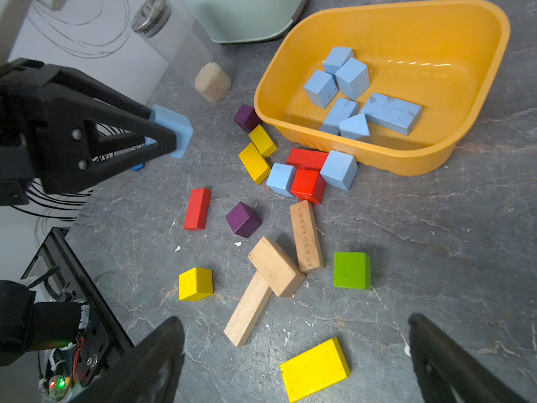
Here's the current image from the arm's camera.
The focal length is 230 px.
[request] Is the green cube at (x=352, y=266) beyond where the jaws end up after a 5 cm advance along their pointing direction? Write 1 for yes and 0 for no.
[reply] 1
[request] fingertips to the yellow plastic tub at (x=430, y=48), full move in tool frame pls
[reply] 15.3 cm to the right, then 10.8 cm up, then 24.7 cm forward
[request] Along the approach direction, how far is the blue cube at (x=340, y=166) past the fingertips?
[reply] Roughly 18.0 cm
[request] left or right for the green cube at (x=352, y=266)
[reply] Right
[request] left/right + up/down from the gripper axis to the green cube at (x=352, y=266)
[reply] 5.1 cm to the right, then 6.4 cm down
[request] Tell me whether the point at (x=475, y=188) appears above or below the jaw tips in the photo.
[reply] Above
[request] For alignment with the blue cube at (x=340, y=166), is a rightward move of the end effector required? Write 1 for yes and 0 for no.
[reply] 1
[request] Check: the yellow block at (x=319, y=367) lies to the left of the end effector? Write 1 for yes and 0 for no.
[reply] 0
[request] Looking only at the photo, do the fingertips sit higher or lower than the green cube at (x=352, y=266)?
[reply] Lower
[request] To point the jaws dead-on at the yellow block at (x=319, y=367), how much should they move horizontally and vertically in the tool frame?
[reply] 2.1 cm to the right, then 13.9 cm down
